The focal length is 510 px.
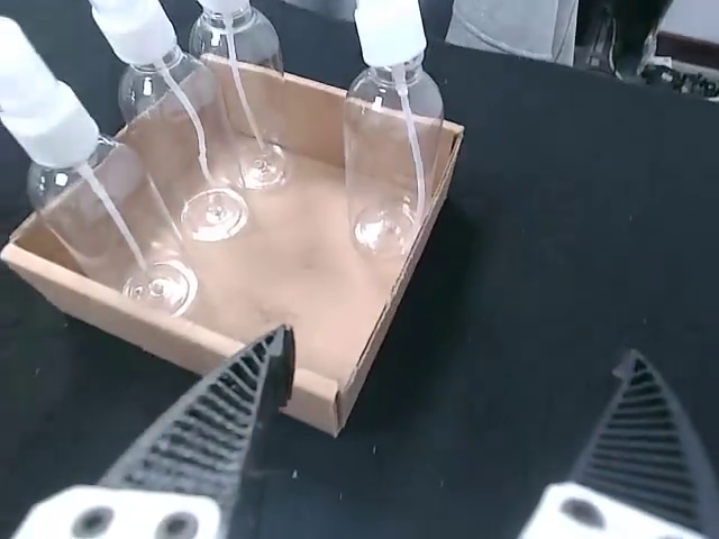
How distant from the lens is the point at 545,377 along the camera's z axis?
0.751 feet

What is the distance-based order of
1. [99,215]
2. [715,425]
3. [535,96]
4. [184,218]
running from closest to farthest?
[99,215] < [715,425] < [184,218] < [535,96]

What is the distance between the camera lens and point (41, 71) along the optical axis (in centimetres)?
15.1

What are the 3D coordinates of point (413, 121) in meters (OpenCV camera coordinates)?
(0.024, -0.057, 0.204)

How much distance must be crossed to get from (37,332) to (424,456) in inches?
7.54

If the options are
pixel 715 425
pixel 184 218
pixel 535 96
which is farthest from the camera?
pixel 535 96

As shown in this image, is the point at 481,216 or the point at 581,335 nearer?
the point at 581,335

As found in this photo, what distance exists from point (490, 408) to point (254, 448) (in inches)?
6.06

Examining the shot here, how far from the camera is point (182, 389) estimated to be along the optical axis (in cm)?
23.0

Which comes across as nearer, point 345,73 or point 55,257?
point 55,257

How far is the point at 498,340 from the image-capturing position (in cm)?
24.0

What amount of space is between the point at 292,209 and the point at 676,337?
0.202m

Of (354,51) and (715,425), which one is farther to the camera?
(354,51)

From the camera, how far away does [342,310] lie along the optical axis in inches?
9.87

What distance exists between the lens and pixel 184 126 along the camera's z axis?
0.751 feet

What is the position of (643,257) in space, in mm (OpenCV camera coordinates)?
(150, -3, 264)

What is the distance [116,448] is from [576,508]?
19.9cm

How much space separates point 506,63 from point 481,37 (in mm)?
209

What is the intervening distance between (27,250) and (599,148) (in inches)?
12.15

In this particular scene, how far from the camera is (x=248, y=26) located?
23.4cm

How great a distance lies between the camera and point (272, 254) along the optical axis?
0.887 ft

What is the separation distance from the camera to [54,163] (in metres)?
0.169

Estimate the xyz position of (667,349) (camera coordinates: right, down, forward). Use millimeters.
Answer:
(145, 39, 235)
